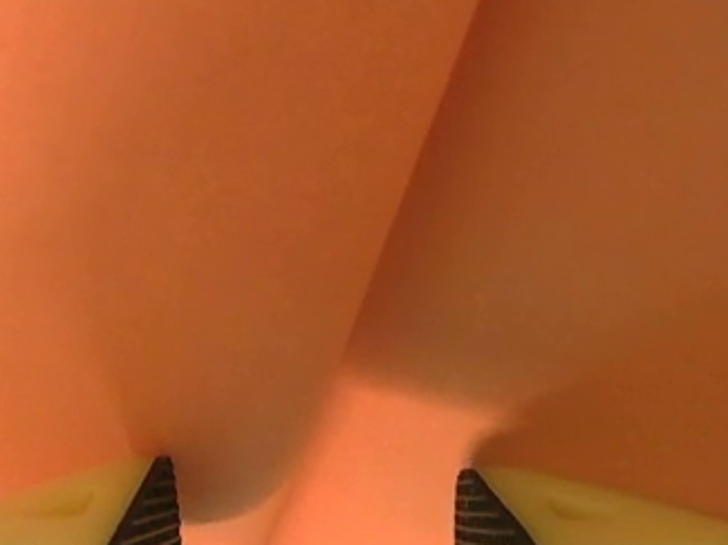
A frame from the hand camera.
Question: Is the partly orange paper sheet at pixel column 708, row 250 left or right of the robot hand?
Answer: right

